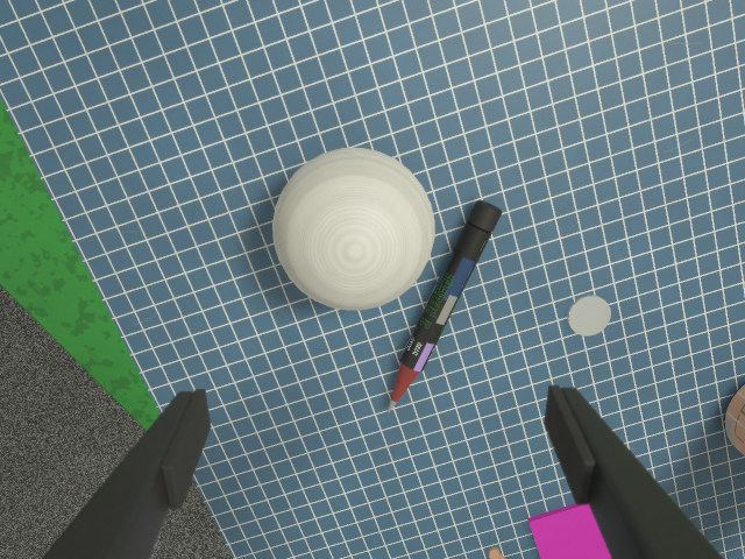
Q1. Relative to the fingertips, is the spot at pixel x=212, y=386 or the tile at x=568, y=533 nearer?
A1. the spot at pixel x=212, y=386

Q2. To center the gripper on the marker at x=446, y=295, go left or right?
A2. right

Q3. If the end effector should aim straight at the ball at x=353, y=228, what in-plane move is needed? Roughly is fine. Write numbers in words.
A3. left by one centimetre, up by one centimetre

Q4. tool tip to the spot at pixel x=395, y=241, in tool frame
Roughly is fine. Write numbers in words.
A4. right by one centimetre, up by zero centimetres, forward by nine centimetres

Q5. Along the gripper's forward direction, how far do the fingertips have left to the coin at x=589, y=315? Roughly is fine. Write numbers in words.
A5. fifteen centimetres

